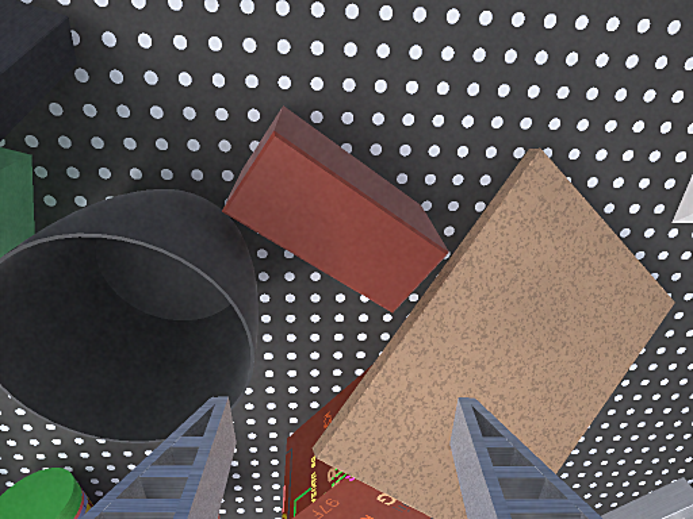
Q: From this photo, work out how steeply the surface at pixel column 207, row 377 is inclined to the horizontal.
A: 84°
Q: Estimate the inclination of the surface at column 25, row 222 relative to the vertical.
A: 0°
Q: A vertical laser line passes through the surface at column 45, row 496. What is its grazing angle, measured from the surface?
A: 0°
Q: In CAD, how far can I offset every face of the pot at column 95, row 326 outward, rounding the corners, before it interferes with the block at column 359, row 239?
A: 0.014 meters
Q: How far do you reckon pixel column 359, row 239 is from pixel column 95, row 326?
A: 0.163 meters
